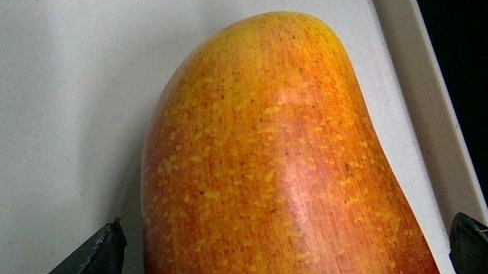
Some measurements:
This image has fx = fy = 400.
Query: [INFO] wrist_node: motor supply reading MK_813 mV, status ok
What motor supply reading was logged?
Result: The logged motor supply reading was MK_813 mV.
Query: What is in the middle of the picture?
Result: It is a ripe-looking mango.
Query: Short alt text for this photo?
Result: Speckled red-orange mango on white surface
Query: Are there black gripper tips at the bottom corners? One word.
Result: Yes
